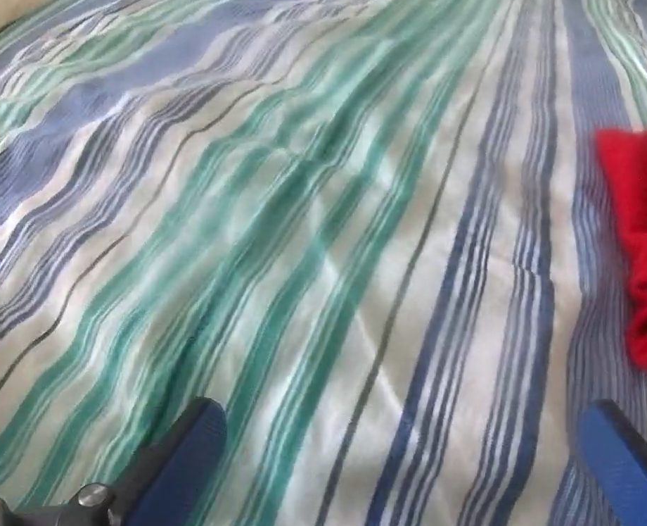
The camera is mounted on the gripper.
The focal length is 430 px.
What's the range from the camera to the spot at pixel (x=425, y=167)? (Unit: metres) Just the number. 0.207
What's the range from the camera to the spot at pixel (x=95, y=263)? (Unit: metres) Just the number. 0.160
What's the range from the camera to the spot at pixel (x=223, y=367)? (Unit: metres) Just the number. 0.138
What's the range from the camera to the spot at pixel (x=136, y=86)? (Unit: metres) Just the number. 0.240
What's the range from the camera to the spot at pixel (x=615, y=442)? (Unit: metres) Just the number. 0.074
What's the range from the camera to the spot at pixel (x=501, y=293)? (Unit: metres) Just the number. 0.163
